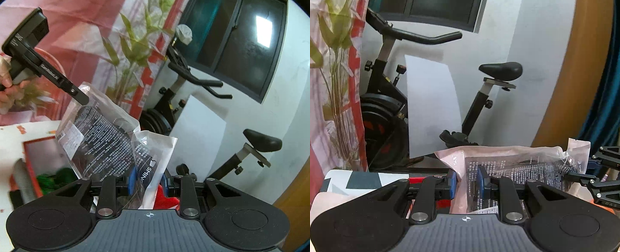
(1) What is the distance between the camera and the plastic packet at (513, 168)?
Solution: 17.1 centimeters.
(2) Kindly provide the distance between the point at (351, 104) and the plastic packet at (513, 168).
Solution: 62.8 centimeters.
(3) Between the point at (567, 167) and the point at (453, 126), what's closest to the camera?
Solution: The point at (567, 167).
(4) What's the camera's distance to the point at (351, 104)?
Solution: 52.1 centimeters.
